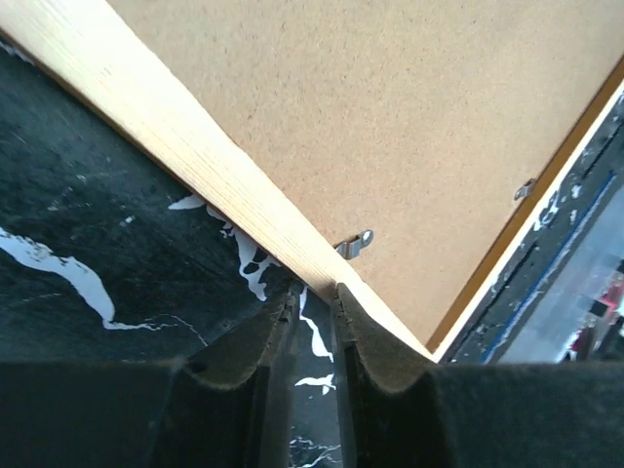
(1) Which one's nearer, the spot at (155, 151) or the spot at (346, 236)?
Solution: the spot at (155, 151)
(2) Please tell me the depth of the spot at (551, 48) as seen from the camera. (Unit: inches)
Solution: around 8.3 inches
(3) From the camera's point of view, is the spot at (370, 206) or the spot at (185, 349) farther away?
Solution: the spot at (370, 206)
